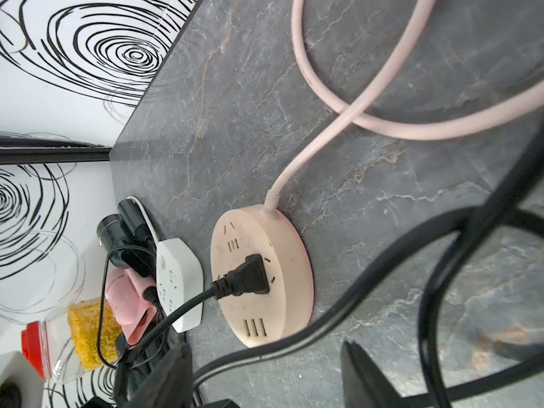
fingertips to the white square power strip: 276 mm
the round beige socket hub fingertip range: 127 mm
